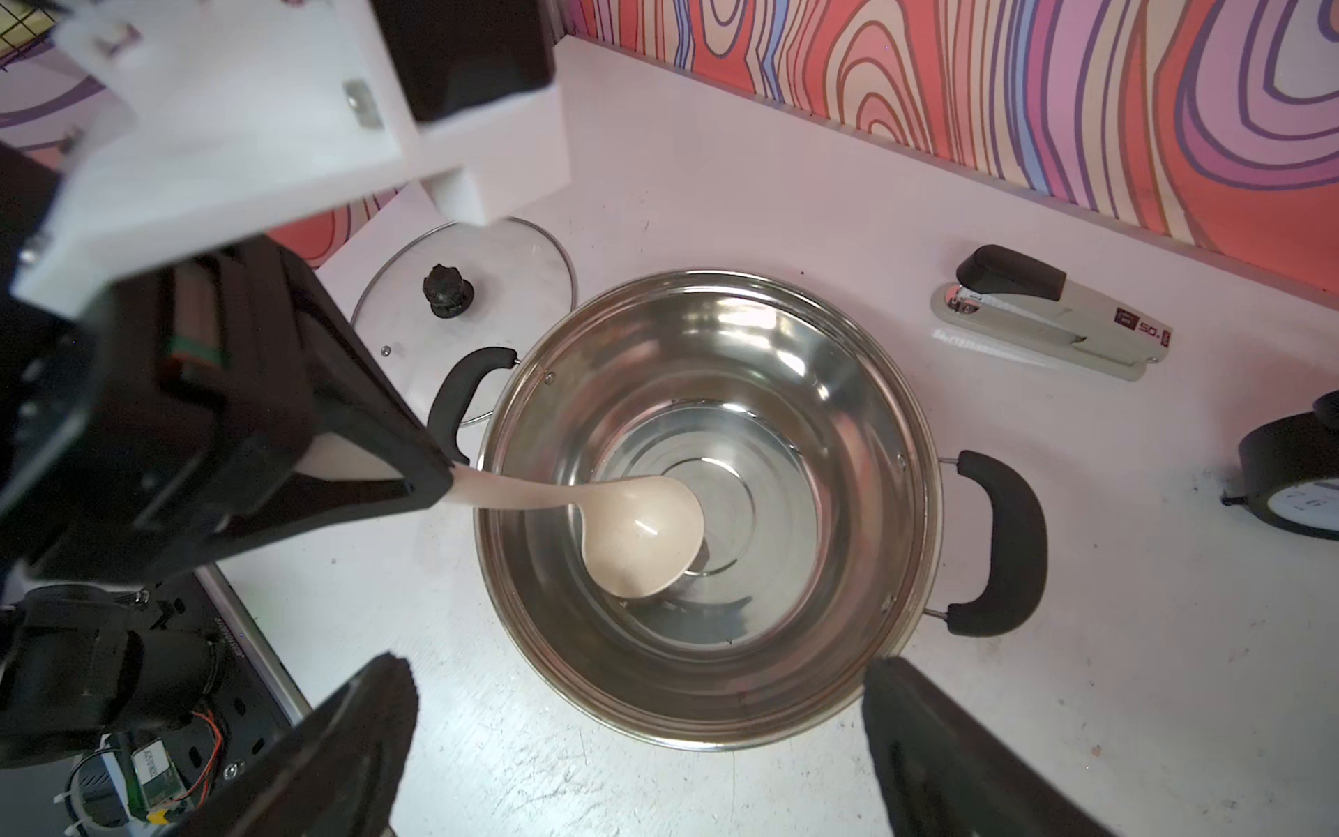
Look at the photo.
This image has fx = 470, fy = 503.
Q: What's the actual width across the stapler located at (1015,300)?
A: 6.1 centimeters.
